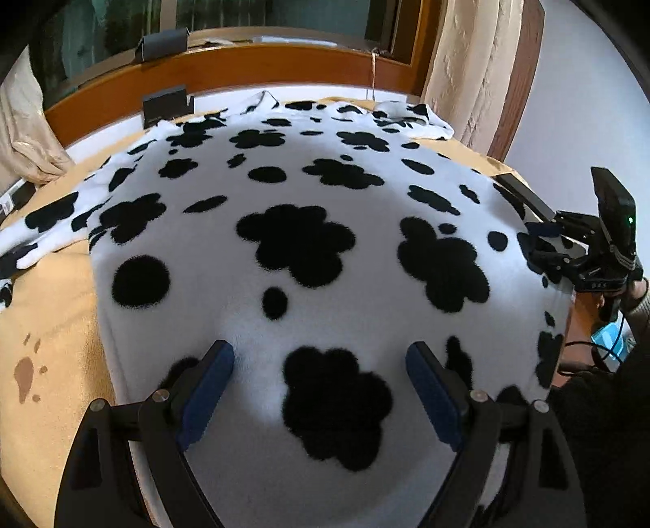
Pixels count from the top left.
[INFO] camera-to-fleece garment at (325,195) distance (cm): 19.0
